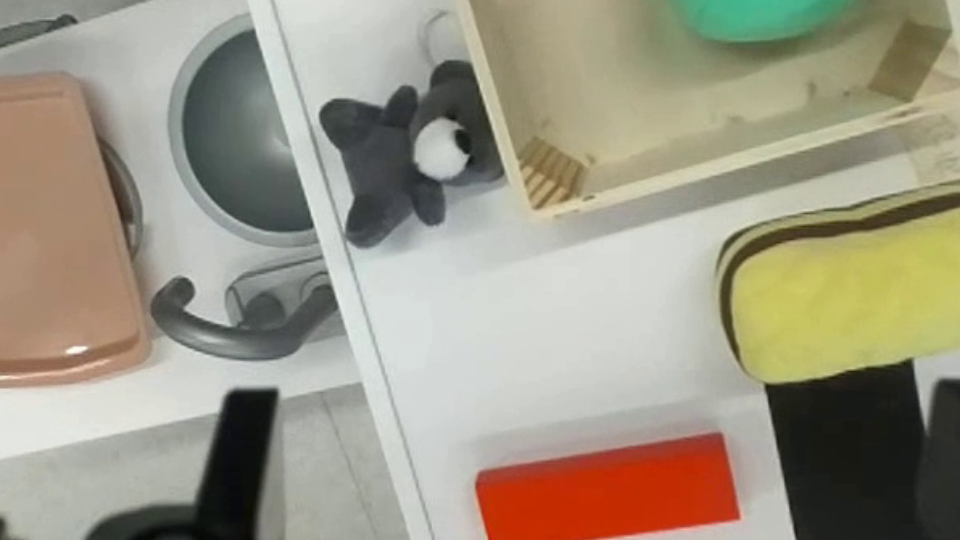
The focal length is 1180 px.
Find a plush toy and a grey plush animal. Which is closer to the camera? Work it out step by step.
Plush toy: pixel (873, 290), depth ≈ 35.5 cm
Grey plush animal: pixel (382, 160), depth ≈ 40.2 cm
Compare the depths: 35.5 < 40.2
Answer: plush toy
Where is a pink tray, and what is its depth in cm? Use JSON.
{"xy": [28, 232], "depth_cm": 87.4}
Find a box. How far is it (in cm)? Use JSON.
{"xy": [600, 49], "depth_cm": 40.1}
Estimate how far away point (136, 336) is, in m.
0.878
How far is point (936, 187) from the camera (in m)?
0.367
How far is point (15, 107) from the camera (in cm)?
84.4
